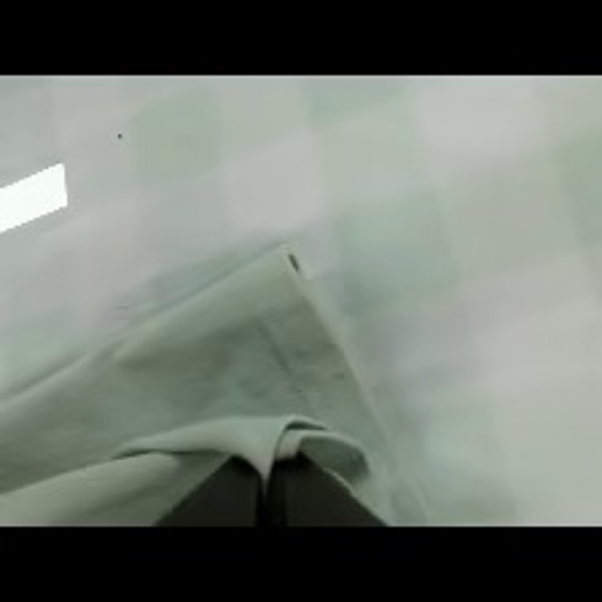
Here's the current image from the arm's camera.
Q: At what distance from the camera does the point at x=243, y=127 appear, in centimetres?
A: approximately 25.2 cm
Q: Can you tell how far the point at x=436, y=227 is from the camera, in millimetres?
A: approximately 214 mm
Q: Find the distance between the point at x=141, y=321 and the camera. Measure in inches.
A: approximately 9.8 in
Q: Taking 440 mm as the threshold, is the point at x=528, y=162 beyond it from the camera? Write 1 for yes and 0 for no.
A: 0
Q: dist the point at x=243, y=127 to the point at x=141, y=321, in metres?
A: approximately 0.089 m
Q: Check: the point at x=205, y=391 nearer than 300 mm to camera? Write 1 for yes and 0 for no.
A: 1
